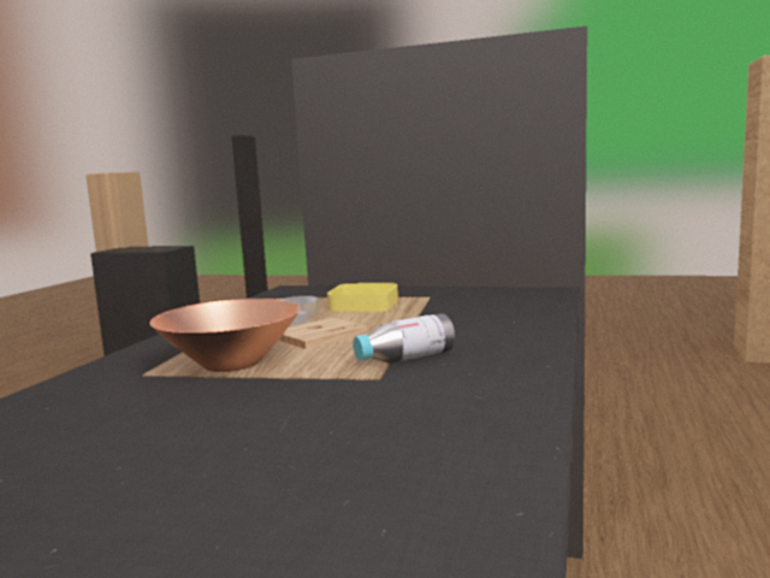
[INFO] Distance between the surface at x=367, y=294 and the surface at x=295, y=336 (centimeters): 22.0 cm
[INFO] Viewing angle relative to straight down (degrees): 80 deg
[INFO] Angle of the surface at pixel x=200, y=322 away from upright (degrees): 40 deg
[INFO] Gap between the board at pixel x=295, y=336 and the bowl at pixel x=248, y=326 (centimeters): 4.1 cm
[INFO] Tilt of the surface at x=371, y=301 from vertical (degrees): 1 deg
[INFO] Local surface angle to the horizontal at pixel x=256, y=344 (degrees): 48 deg
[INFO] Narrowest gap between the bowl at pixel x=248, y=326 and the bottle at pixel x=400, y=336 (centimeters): 7.9 cm
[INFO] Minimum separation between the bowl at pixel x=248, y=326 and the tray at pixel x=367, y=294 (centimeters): 21.8 cm
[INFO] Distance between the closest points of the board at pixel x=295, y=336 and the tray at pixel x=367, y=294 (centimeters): 9.5 cm
